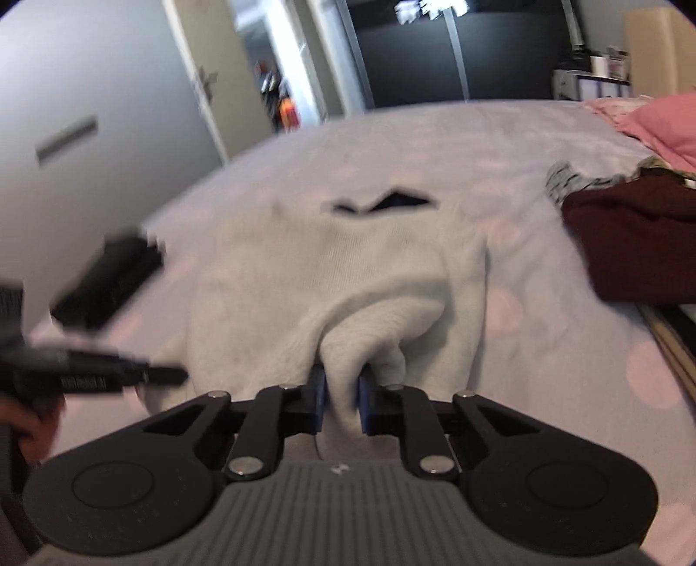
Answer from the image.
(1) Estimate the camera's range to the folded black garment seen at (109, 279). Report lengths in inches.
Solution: 17.2 in
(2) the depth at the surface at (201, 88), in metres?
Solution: 1.656 m
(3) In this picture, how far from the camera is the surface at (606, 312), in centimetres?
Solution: 22.2 cm
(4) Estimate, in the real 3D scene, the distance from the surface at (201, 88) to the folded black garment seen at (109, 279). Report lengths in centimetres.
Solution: 186.8 cm
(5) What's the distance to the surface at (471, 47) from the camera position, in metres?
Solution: 1.572 m
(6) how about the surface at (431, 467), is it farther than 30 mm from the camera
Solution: yes
